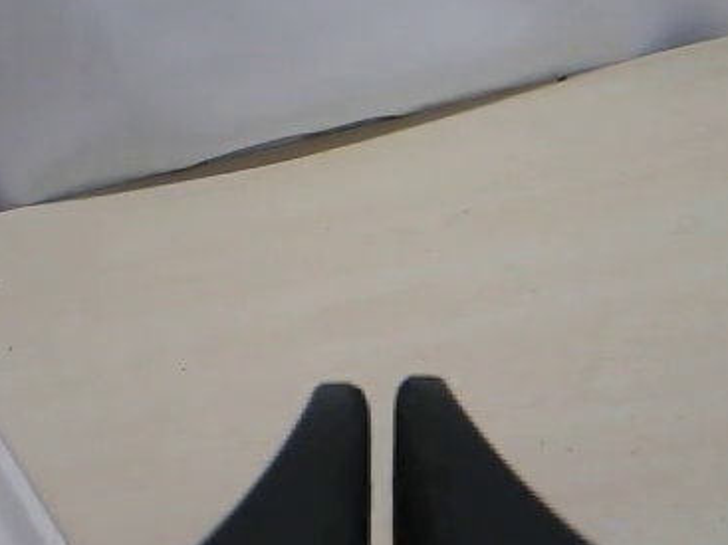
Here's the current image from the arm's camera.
- Are the camera and point x=141, y=484 more than 100 cm apart? Return a boolean.
- False
- Report the depth value at point x=16, y=254.
- About 62.0 cm.
- quick q: point x=667, y=351 under 20 cm from the cam? Return a boolean.
- False
